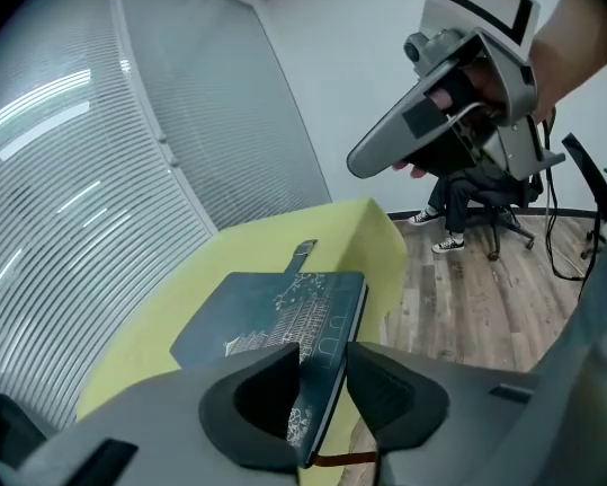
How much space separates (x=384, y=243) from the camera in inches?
12.09

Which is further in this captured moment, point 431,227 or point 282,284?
point 431,227

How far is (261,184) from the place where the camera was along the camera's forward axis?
90.6 centimetres

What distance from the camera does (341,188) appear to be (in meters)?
1.46

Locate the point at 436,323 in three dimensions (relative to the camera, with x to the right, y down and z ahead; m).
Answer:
(0.657, 0.390, 0.636)

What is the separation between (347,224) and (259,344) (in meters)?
0.20

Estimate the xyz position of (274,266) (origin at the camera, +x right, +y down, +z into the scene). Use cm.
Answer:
(-4.2, 3.3, 24.0)

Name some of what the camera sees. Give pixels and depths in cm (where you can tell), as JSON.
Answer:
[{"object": "dark blue notebook", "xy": [277, 311], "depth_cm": 15.1}, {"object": "brown ribbon", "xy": [340, 460]}]

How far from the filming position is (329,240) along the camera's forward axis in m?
0.24

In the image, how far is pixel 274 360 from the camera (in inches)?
3.12

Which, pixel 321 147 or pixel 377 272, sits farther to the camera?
pixel 321 147

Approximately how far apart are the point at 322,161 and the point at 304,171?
0.899 feet

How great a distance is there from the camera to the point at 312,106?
115.6 centimetres

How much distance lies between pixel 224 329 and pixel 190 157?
733 mm

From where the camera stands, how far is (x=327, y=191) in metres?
1.50

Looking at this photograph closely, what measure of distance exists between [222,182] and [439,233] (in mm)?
1523

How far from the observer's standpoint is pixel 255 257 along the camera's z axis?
29.6 cm

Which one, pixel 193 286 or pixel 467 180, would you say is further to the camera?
pixel 467 180
